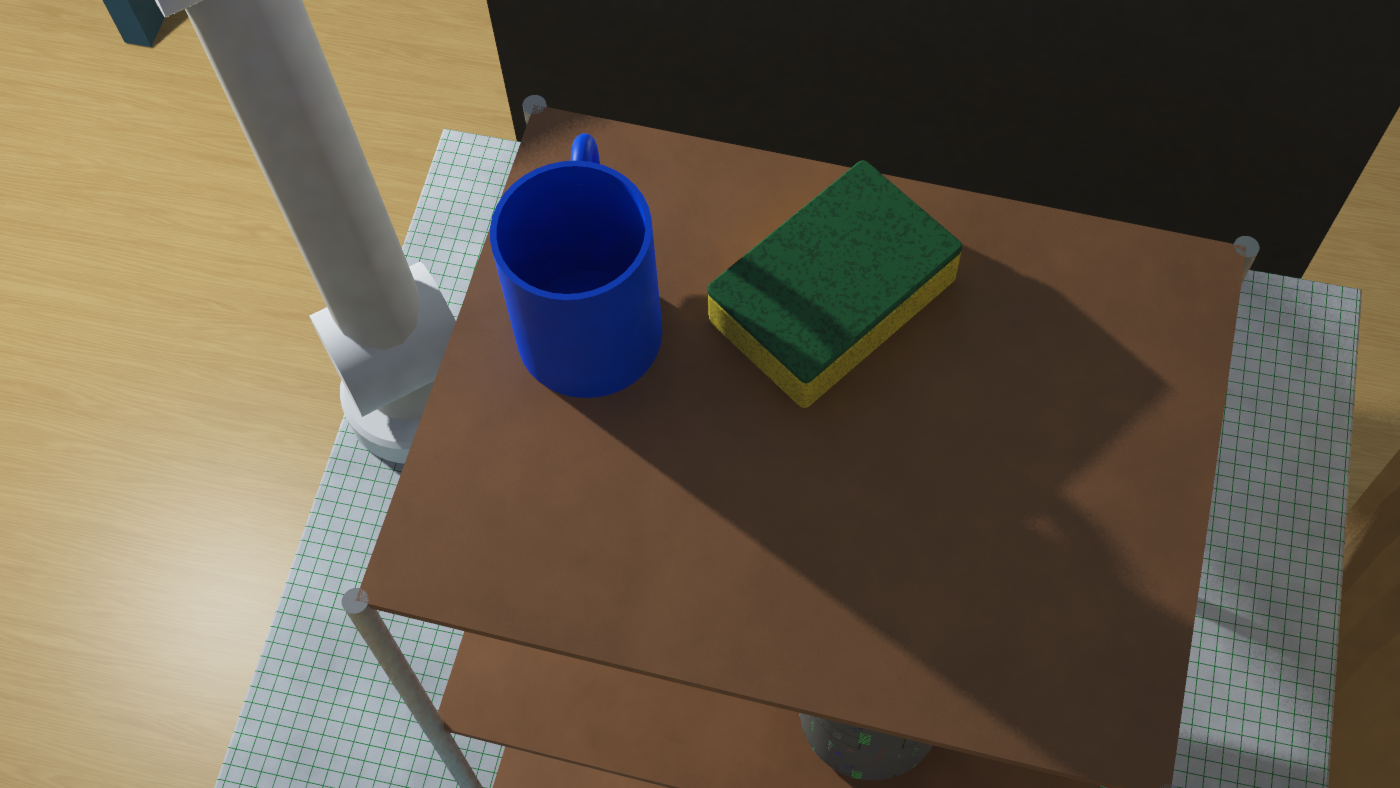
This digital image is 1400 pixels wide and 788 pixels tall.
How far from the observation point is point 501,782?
3.926 ft

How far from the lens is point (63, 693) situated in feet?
6.289

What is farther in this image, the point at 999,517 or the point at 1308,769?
the point at 1308,769

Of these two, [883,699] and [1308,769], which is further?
[1308,769]

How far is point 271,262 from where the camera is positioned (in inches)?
84.85

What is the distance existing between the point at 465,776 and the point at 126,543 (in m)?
1.050

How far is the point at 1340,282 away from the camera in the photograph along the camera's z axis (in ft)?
6.894

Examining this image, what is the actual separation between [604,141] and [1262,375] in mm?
651

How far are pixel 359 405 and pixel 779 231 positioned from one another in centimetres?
47.2

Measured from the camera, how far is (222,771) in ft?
3.977

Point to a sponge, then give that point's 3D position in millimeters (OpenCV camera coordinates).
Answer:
(833,282), at (64, -53, 827)

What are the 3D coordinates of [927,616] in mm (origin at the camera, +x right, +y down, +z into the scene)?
(104, 102, 787)

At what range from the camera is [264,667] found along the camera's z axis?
1245 mm

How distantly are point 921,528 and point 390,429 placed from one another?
58.7 cm

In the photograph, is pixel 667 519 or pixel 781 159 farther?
pixel 781 159

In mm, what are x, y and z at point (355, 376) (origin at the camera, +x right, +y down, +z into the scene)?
(-239, -12, 1197)

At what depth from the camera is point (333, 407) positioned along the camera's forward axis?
2.064 metres

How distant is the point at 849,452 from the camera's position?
824 millimetres
